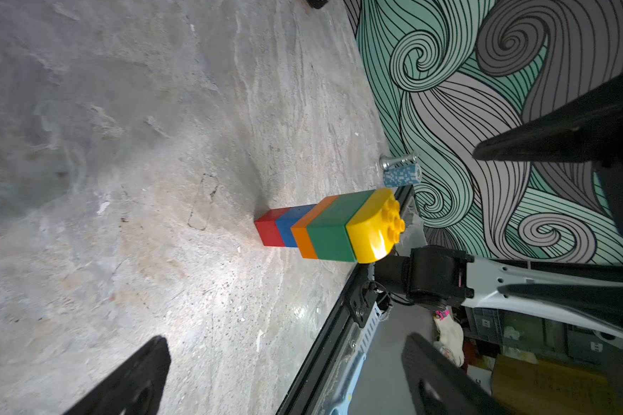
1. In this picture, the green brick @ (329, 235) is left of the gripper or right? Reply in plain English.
Horizontally, the green brick @ (329, 235) is offset from the gripper to the right.
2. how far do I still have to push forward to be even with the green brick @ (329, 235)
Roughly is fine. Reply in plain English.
The forward distance from the fingertips along the approach axis to the green brick @ (329, 235) is 10 centimeters.
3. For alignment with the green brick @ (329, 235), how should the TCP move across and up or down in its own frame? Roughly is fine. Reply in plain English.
In the end effector's frame, pointing the fingers straight at the green brick @ (329, 235) calls for a shift of 4 centimeters right and 2 centimeters down.
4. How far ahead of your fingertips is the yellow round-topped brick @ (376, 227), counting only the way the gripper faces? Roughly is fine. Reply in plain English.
Depth-wise, along the approach, the yellow round-topped brick @ (376, 227) lies in front of the fingers by 9 centimeters.
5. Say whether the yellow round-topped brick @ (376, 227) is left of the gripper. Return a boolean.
False
